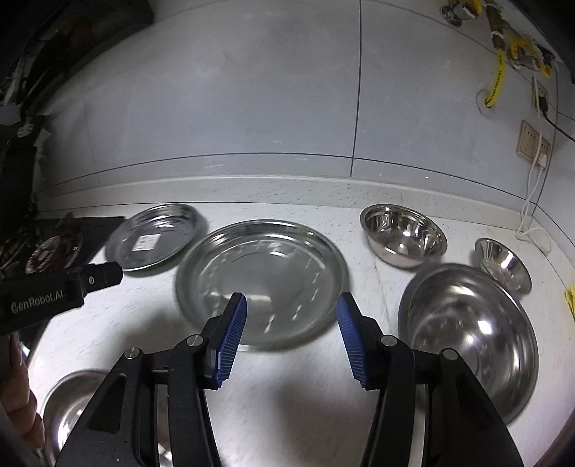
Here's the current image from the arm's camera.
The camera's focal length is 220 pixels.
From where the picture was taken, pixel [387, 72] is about 9.5 in away.
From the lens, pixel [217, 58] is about 9.8 in away.
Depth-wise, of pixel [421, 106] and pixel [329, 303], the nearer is pixel [329, 303].
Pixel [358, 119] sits 11.9 in from the camera.
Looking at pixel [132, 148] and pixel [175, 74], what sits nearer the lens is pixel [175, 74].
